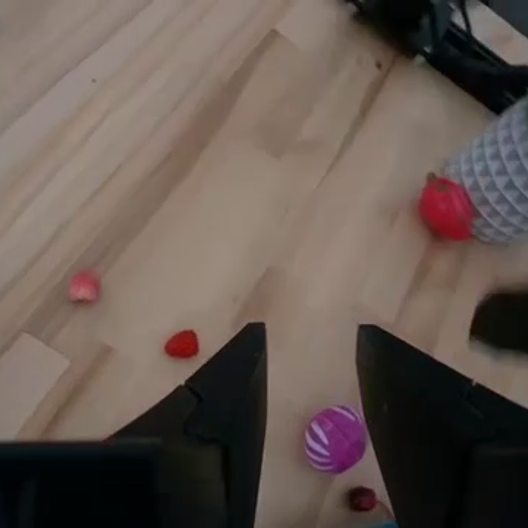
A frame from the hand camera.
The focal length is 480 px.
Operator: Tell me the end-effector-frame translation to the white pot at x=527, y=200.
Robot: 24.3 cm to the right, 4.0 cm down and 36.3 cm forward.
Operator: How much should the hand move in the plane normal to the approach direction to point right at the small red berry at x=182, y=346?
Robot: 8.0 cm to the left and 13.4 cm down.
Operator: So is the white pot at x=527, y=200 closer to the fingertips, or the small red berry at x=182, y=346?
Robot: The small red berry.
